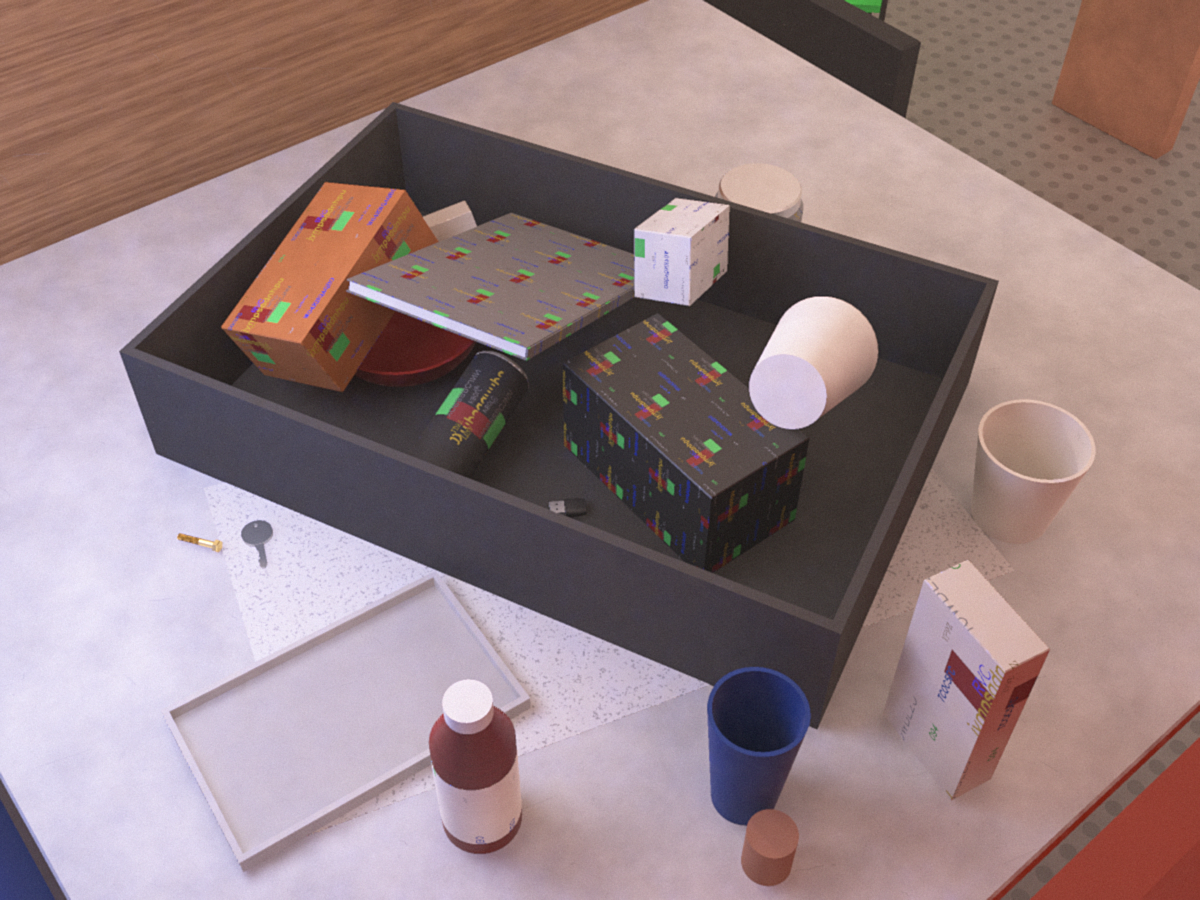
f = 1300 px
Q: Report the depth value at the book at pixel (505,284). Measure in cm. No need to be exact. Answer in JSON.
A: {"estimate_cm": 107}
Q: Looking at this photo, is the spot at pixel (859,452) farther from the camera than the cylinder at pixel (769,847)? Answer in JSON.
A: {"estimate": true}
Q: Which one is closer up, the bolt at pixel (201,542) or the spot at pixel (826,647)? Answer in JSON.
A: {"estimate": "spot at pixel (826,647)"}
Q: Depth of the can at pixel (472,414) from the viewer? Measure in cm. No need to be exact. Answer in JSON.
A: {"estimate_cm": 106}
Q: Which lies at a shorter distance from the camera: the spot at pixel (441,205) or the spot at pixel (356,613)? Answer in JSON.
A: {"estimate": "spot at pixel (356,613)"}
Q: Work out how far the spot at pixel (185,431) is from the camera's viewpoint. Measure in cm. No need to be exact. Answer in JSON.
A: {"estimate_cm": 107}
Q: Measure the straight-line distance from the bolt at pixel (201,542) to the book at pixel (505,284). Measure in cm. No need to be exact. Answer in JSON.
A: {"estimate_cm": 32}
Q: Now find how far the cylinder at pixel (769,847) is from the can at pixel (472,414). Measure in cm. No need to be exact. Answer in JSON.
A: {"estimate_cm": 42}
